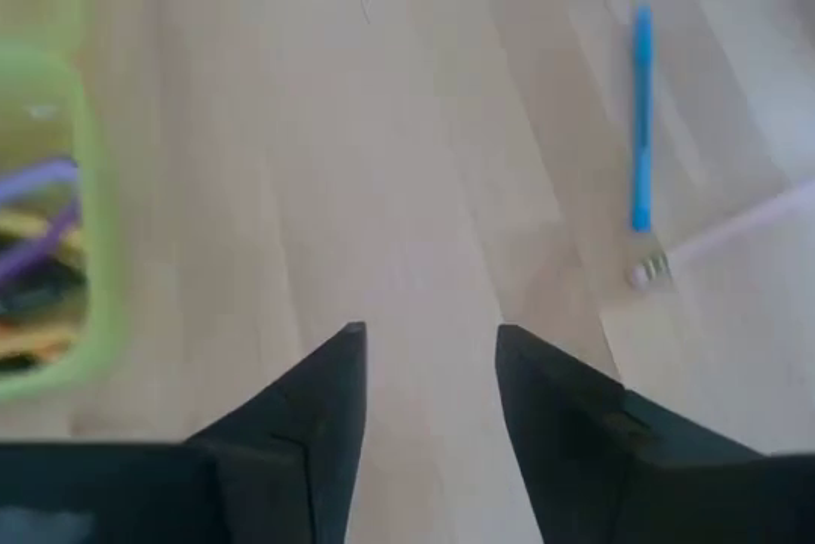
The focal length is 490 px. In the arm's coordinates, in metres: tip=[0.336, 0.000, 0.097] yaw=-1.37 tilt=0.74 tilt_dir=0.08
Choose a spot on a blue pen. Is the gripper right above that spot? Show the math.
Blue pen: at (642, 24)
Where the gripper would land: (381, 407)
Offset right in the image ≈ 0.164 m
Offset up in the image ≈ 0.235 m
Image right, in the arm's axes = (cos(yaw), sin(yaw)) = (cos(-1.37), sin(-1.37)) = (0.199, -0.980)
Image up, in the arm's axes = (-sin(yaw), cos(yaw)) = (0.980, 0.199)
Move = offset right · image right + offset up · image up = 0.164 · (0.199, -0.980) + 0.235 · (0.980, 0.199) = (0.263, -0.114) m
Target = tip + move = (0.336, 0.000) + (0.263, -0.114) = (0.599, -0.114) m
Distance to move = √(0.263² + (-0.114)²) = 0.287 m
Lined up (within 0.02 m)? 0.287 ≥ 0.02, so no
